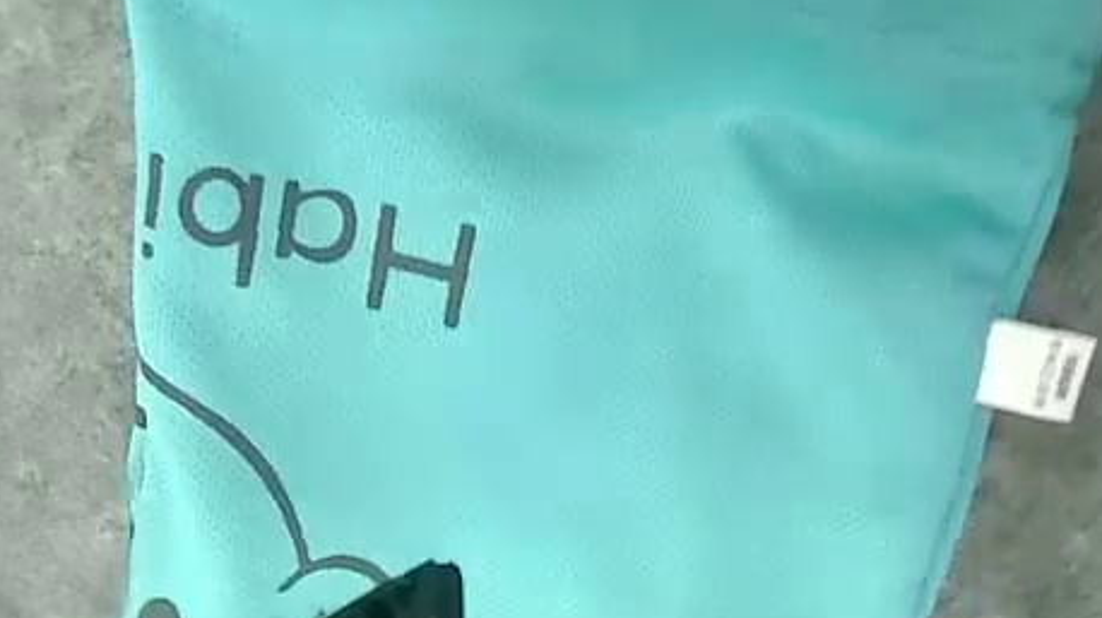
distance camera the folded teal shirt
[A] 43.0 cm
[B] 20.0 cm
[B] 20.0 cm
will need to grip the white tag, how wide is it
1.8 cm
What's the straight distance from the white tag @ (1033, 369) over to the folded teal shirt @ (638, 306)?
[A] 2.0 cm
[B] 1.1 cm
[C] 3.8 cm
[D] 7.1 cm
[D] 7.1 cm
